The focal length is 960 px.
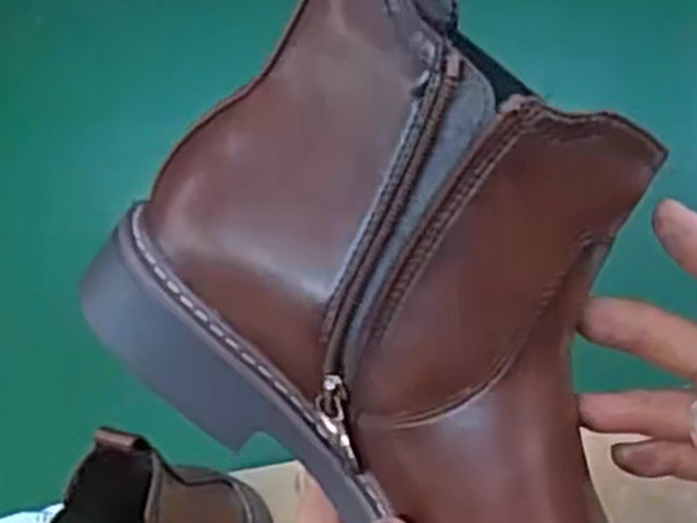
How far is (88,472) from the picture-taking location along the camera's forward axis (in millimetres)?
463

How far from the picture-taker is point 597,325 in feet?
1.01

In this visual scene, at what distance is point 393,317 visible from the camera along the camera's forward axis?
28.9 centimetres

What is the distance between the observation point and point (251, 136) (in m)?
0.33

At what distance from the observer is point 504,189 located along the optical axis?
0.27 meters

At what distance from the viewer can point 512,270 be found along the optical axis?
27.9cm

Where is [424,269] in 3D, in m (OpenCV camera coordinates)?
(0.024, 0.003, 0.282)

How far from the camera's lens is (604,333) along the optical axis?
1.014 feet

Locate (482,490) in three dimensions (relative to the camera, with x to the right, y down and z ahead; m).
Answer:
(0.043, 0.073, 0.297)

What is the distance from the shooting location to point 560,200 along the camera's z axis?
273 mm

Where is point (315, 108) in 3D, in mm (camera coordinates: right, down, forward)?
(-7, -47, 314)

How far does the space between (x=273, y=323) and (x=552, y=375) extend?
0.09 meters

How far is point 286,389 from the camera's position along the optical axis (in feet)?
1.06
